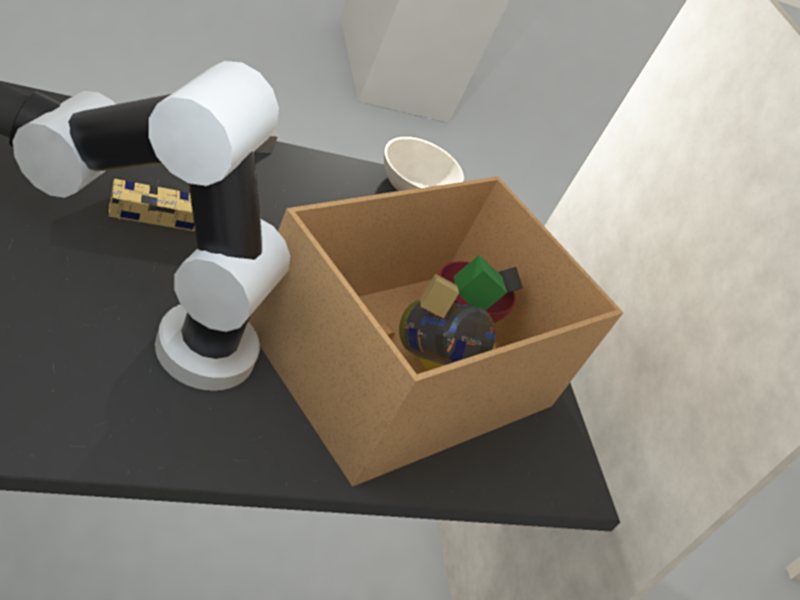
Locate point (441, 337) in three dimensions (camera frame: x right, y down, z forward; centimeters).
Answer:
(5.6, 5.1, 125.0)

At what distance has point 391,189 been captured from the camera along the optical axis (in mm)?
1707

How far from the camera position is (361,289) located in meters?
1.448

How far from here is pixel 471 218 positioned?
4.864ft

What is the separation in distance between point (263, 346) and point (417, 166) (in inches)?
23.79

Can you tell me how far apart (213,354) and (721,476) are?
2.493 ft

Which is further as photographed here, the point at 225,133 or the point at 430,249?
the point at 430,249

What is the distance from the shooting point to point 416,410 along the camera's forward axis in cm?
113.2

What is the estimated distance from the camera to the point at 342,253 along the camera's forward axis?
133.8 centimetres

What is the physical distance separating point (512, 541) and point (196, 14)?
2431 millimetres

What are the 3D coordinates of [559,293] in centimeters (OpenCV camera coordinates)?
(24.0, -1.0, 138.8)

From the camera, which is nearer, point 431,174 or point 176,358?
point 176,358

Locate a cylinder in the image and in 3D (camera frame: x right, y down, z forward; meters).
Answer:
(511, 279), at (0.166, -0.031, 1.372)

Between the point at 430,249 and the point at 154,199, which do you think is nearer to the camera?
the point at 154,199

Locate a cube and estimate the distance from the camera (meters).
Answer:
(480,283), 1.276 meters

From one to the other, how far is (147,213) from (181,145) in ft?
1.326

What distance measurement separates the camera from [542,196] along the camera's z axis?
3.472 metres

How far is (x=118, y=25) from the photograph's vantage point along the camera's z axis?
3.213 metres

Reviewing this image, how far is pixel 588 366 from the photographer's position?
5.663 feet
